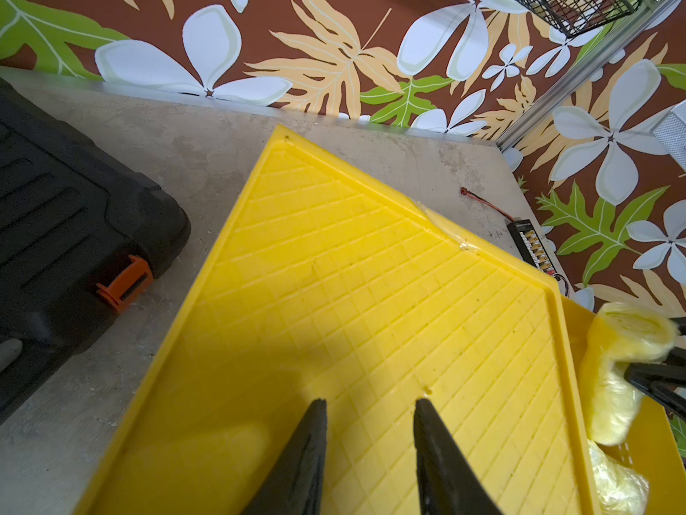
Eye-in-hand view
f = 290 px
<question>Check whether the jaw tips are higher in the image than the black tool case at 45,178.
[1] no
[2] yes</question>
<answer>1</answer>
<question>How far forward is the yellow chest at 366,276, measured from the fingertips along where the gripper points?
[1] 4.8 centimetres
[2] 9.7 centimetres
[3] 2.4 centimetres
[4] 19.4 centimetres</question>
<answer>1</answer>
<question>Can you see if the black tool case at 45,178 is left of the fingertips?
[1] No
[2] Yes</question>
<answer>2</answer>
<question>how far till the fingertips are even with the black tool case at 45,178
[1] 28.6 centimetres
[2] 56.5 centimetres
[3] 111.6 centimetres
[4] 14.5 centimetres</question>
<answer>4</answer>
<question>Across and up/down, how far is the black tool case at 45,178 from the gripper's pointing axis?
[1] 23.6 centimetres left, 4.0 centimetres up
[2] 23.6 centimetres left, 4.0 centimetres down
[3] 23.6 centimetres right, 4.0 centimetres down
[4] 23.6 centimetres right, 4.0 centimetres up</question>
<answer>1</answer>
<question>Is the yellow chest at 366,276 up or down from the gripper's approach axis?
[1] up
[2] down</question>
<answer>1</answer>
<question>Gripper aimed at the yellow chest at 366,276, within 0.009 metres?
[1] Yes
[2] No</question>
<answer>2</answer>
